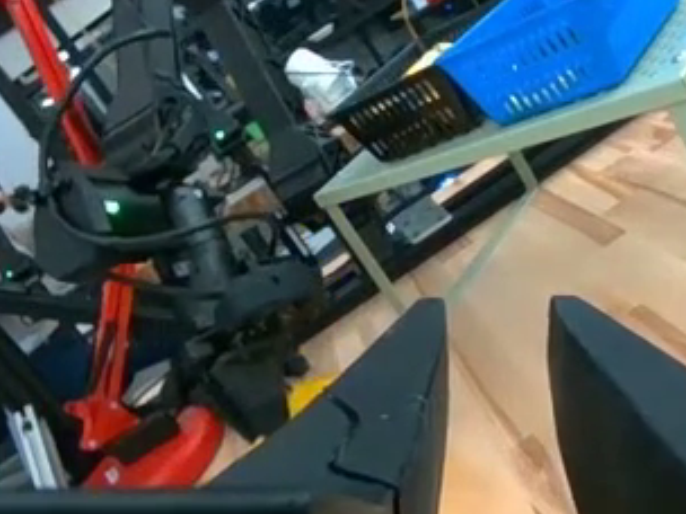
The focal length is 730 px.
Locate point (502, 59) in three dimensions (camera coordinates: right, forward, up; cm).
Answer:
(9.2, 41.1, 11.4)

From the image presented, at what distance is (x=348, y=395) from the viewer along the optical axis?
76mm

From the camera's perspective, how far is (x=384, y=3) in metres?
3.753

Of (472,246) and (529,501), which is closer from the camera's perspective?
(529,501)

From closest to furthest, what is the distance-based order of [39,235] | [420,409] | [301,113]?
1. [420,409]
2. [39,235]
3. [301,113]

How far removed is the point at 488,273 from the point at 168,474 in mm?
328

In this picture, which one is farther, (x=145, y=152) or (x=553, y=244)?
(x=553, y=244)

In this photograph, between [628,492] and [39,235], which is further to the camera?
[39,235]

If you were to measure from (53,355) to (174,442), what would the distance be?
0.186 m

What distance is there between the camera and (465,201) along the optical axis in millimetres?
791

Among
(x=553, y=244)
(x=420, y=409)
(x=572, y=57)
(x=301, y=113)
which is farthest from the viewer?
(x=301, y=113)

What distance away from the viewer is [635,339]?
0.283ft

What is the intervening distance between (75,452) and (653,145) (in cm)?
62.7

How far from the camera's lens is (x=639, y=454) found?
70 mm

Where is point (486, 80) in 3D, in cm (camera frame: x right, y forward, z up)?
(8.5, 42.6, 10.5)

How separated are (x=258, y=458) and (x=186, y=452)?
2.126 ft

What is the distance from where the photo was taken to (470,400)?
513 mm

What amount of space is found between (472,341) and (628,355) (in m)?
0.501

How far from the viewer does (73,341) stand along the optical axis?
797 mm

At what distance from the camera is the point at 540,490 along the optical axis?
400mm

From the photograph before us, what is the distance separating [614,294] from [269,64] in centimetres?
41.8

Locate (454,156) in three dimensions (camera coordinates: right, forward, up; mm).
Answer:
(73, 468, 65)

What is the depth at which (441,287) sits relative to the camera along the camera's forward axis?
0.693 meters
